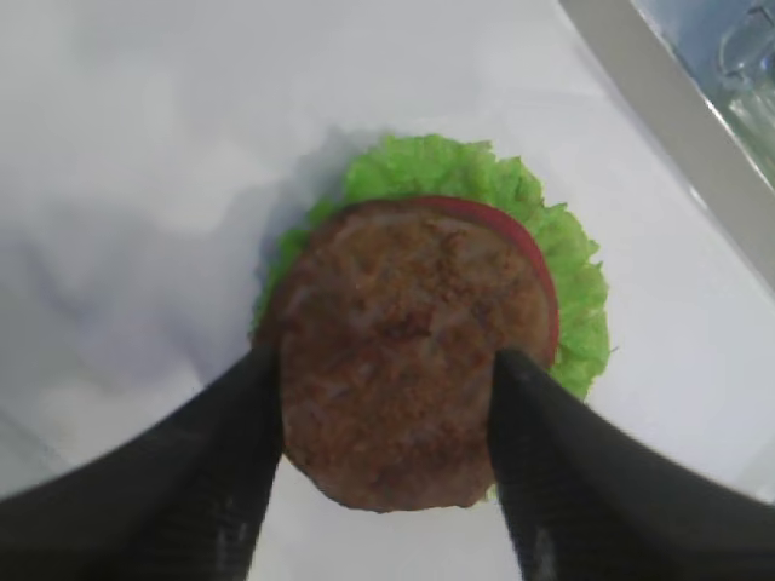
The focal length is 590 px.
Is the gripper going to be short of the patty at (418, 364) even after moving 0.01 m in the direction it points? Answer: Yes.
